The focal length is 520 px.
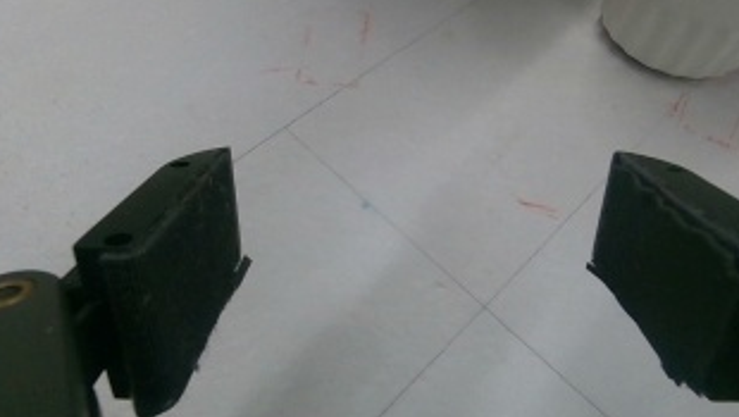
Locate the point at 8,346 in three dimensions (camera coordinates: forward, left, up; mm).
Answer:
(63, 44, -17)

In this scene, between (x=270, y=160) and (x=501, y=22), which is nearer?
(x=270, y=160)

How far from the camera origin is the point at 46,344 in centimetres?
6.4

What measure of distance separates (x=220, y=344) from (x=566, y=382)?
0.320 feet

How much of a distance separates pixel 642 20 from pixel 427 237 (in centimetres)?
11.8

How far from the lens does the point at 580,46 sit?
21.4cm

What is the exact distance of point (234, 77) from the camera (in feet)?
0.646

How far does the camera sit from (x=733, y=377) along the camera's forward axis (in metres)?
0.074

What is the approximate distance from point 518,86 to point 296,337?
0.417ft

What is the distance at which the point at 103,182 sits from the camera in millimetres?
170

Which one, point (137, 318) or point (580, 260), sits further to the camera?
point (580, 260)

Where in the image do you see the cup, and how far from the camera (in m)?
(699,17), 0.179 m

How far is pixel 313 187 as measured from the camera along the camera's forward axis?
0.173 meters

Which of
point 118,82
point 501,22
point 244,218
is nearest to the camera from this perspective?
point 244,218

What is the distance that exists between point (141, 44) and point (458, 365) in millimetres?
167

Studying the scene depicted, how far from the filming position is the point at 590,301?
0.508ft

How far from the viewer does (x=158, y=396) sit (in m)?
0.079

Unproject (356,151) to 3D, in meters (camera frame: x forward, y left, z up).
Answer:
(0.181, 0.004, 0.020)
